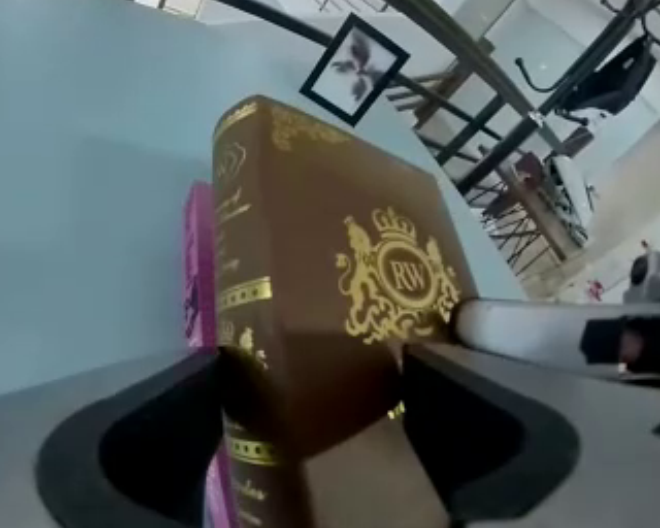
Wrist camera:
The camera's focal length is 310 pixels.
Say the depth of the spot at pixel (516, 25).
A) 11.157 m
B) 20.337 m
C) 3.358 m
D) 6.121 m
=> C
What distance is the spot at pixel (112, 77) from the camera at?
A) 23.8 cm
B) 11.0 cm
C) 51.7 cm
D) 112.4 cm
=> A
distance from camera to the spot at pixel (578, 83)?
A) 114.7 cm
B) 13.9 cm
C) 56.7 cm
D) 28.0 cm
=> C
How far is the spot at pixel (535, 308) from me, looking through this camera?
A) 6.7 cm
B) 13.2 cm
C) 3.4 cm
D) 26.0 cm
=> B
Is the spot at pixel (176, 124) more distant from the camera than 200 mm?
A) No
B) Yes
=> B
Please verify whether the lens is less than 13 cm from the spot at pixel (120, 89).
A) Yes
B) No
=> B
